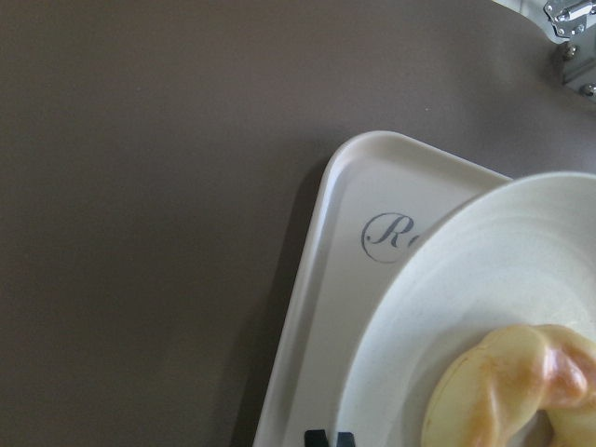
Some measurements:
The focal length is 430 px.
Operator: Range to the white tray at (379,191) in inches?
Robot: 9.9
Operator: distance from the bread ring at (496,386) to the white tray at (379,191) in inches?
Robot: 4.7
